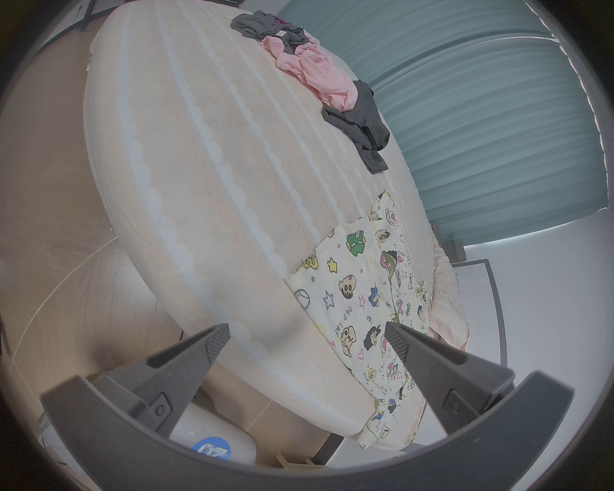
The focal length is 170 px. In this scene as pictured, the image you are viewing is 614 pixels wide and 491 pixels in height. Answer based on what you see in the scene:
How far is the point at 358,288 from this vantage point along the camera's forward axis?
0.859 feet

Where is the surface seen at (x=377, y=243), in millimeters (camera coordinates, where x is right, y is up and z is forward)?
(156, 5, 346)

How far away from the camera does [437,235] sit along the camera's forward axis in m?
1.37

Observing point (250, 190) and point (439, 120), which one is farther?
point (439, 120)

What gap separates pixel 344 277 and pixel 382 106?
1.60 m

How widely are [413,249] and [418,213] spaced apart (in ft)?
1.29

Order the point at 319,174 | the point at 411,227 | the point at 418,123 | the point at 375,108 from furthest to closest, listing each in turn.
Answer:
the point at 418,123 > the point at 411,227 > the point at 375,108 > the point at 319,174

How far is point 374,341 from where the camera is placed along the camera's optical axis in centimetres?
27.8

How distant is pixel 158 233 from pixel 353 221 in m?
0.28

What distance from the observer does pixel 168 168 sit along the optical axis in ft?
0.38

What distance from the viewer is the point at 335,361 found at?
0.21 m

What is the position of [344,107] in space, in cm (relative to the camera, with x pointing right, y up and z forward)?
(9.8, 35.6, 34.5)

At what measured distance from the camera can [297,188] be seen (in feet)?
0.73

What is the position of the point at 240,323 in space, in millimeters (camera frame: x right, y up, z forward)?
(-62, -72, 141)

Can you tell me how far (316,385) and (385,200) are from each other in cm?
46.3

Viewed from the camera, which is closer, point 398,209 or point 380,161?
point 380,161

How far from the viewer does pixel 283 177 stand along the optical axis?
0.682 ft

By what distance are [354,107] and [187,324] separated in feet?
1.94

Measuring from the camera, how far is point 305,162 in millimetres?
245

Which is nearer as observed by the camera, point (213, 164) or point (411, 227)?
point (213, 164)

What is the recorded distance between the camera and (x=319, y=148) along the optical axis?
0.28 meters

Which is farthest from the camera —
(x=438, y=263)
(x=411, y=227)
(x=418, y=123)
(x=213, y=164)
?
(x=418, y=123)

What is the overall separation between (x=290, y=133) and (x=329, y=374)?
36.7 cm
